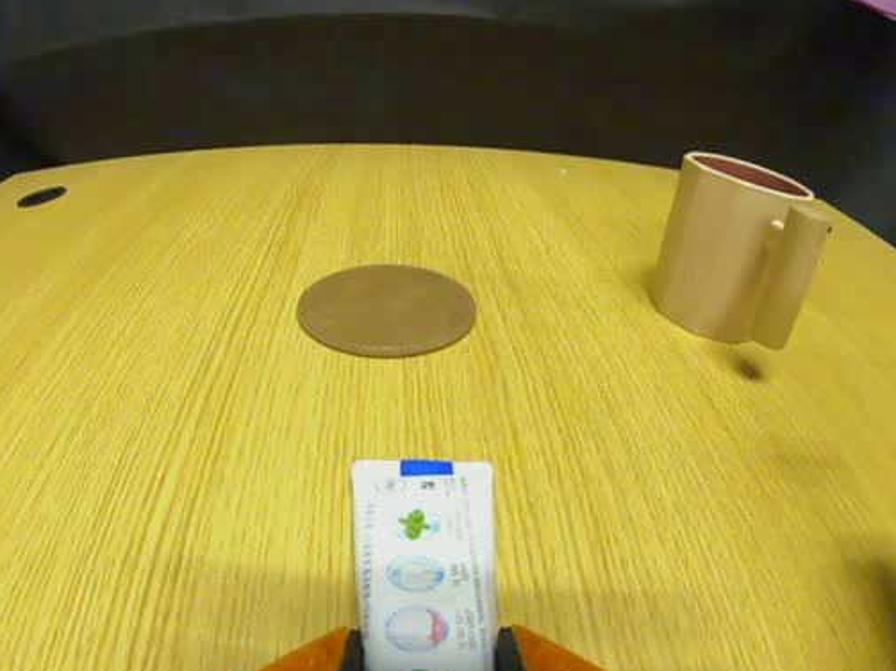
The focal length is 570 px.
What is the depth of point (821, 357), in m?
0.289
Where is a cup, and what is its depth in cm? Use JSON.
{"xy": [736, 248], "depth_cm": 24.9}
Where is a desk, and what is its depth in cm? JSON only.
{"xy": [49, 470], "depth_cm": 19.6}
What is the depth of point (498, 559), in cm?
18.3
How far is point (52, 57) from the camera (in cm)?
39.5
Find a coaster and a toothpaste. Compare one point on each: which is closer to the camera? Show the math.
Coaster: pixel (386, 311), depth: about 29.5 cm
Toothpaste: pixel (425, 648), depth: about 12.8 cm
Compare the depths: 12.8 < 29.5
Closer to the camera: toothpaste
